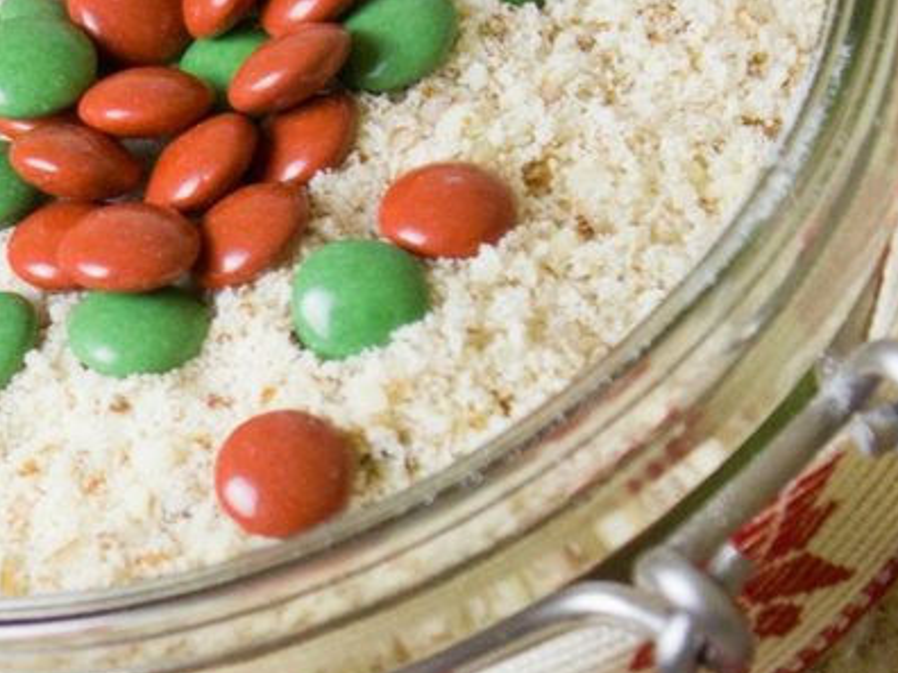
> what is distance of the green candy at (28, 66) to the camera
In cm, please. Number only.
29.2
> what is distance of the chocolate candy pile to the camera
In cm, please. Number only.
29.2
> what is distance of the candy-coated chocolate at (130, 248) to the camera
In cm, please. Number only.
27.6
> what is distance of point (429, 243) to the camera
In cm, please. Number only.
27.2
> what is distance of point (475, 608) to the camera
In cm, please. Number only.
25.7
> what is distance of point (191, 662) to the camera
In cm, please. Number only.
25.5
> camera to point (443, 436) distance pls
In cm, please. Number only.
26.5
